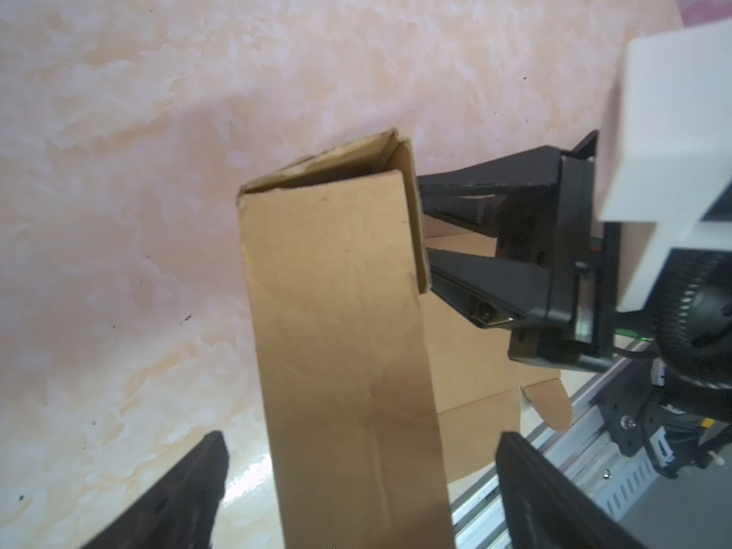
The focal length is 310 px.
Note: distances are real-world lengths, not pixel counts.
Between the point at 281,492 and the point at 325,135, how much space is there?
0.769ft

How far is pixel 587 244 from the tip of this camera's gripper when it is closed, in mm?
118

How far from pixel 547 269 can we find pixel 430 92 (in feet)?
0.73

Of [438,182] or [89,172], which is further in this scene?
[89,172]

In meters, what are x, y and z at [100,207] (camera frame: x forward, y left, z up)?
(0.202, 0.177, 0.042)

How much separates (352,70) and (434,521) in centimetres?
29.1

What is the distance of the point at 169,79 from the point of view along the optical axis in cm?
21.9

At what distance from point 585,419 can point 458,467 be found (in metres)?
0.16

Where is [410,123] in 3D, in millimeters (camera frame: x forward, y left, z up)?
(278, -40, 128)

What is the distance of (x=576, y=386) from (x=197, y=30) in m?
0.45

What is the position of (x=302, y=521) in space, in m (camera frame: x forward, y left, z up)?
(0.086, 0.018, -0.065)

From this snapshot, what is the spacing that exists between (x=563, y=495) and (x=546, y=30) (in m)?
0.43

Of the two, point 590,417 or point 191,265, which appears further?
point 590,417

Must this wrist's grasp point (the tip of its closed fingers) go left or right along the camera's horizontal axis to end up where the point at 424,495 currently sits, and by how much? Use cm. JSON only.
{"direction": "right", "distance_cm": 1.8}

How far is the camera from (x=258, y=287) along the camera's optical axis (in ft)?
0.28

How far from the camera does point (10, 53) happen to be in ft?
0.63

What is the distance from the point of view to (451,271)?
143 mm

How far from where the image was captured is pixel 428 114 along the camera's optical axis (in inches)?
11.21

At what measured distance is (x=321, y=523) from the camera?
86 mm

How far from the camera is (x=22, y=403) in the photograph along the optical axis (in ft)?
0.60

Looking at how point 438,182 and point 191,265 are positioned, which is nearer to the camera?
point 438,182

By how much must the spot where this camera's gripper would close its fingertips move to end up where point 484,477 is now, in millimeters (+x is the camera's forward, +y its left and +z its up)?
(187, -110, -124)

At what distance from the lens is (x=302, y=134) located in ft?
0.81

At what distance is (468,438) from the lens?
10.85 inches

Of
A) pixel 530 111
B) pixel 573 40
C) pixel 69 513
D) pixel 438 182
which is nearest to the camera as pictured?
pixel 438 182

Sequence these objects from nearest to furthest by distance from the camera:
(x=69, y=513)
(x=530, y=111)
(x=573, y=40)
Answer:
(x=69, y=513), (x=530, y=111), (x=573, y=40)

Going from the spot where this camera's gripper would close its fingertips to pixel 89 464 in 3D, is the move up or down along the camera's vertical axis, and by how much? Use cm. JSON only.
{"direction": "down", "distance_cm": 6.3}
